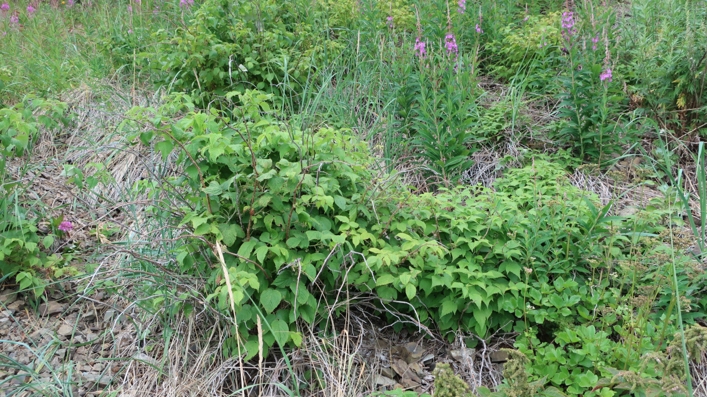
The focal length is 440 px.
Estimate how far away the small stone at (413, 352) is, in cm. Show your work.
Opposite edges: (402, 358), (424, 349)
Actual size ~ 12.8 cm
Apparent size = sqrt((424 - 402)**2 + (358 - 349)**2) = 24 px
Depth = focal length * actual size / apparent size = 440 * 12.8 / 24 = 234.7 cm
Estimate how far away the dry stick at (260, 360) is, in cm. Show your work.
Opposite edges: (258, 315), (261, 396)
Actual size ~ 27.1 cm
Apparent size = sqrt((261 - 258)**2 + (396 - 315)**2) = 81 px
Depth = focal length * actual size / apparent size = 440 * 27.1 / 81 = 147.2 cm
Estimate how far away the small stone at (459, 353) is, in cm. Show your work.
Opposite edges: (448, 354), (475, 354)
Actual size ~ 13.8 cm
Apparent size = 475 - 448 = 27 px
Depth = focal length * actual size / apparent size = 440 * 13.8 / 27 = 224.9 cm
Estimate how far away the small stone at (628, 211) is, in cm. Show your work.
Opposite edges: (617, 214), (638, 209)
Actual size ~ 13.6 cm
Apparent size = sqrt((638 - 617)**2 + (214 - 209)**2) = 22 px
Depth = focal length * actual size / apparent size = 440 * 13.6 / 22 = 272.0 cm
